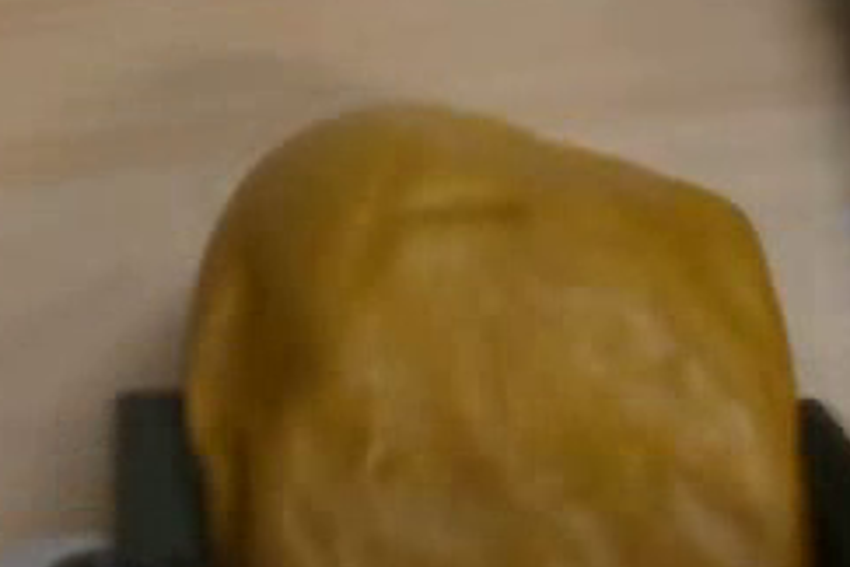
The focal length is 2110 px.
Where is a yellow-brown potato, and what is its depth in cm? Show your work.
Pixel: (491, 400)
Opposite edges: (204, 469), (799, 469)
Apparent size = 799 − 204 = 595 px
True size ≈ 4.3 cm
Depth = focal length × true size / apparent size = 2110 × 4.3 / 595 = 15.2 cm
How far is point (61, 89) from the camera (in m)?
0.218
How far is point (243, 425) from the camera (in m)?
0.159
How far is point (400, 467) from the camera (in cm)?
14.9
